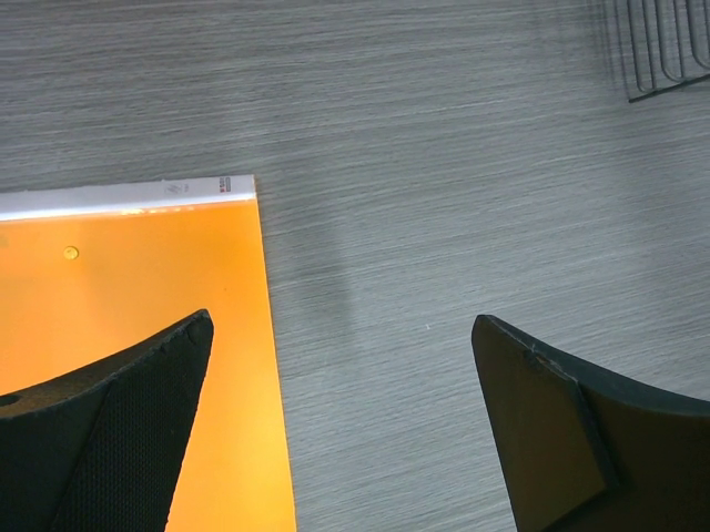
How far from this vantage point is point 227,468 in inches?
11.23

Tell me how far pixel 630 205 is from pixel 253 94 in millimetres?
307

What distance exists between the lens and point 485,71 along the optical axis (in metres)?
0.33

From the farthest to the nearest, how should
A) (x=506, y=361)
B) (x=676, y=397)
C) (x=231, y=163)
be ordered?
(x=231, y=163) > (x=506, y=361) > (x=676, y=397)

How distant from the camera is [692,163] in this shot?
0.37m

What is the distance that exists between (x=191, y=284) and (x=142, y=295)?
3.0 cm

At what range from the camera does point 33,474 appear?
0.212ft

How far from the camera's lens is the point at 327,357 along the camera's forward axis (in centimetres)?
30.2

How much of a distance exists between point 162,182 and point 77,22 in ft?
0.37

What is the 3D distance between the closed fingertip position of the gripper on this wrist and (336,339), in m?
0.16

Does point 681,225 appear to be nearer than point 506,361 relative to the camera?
No

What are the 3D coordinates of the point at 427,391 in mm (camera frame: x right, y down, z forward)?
(52, 90, 316)

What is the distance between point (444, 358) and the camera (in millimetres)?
319

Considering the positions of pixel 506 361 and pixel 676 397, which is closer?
pixel 676 397

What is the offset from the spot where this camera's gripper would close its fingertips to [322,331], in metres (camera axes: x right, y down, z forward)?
(-0.020, 0.026, 0.152)

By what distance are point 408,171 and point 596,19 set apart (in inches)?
8.17

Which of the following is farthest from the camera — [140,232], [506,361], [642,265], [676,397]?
[642,265]

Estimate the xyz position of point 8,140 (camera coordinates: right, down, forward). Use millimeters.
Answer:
(-214, -79, 265)

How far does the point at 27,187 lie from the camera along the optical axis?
0.875 ft

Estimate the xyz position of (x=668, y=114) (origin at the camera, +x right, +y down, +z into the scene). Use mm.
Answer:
(262, -129, 362)

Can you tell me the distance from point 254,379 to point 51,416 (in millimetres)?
226

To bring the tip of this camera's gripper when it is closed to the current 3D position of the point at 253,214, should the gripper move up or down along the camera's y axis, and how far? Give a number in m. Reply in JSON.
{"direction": "up", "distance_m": 0.053}

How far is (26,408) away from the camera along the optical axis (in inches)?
2.79

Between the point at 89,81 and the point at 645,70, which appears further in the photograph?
the point at 645,70

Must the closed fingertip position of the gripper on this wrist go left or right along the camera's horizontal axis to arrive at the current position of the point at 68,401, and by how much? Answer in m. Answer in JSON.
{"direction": "left", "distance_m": 0.047}

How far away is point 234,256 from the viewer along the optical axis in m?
0.28

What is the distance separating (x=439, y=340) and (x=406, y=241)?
7.7cm
